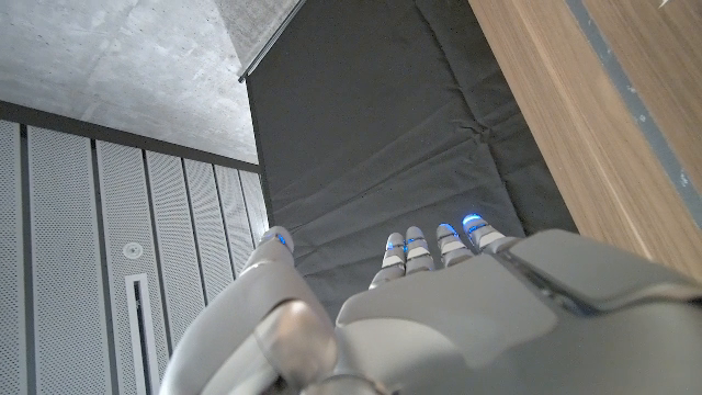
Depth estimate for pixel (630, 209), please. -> 25.6 cm
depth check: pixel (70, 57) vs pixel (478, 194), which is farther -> pixel (70, 57)
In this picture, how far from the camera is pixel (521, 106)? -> 44.9 cm
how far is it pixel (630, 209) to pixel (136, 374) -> 154.3 cm
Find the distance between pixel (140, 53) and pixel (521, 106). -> 133.9 cm
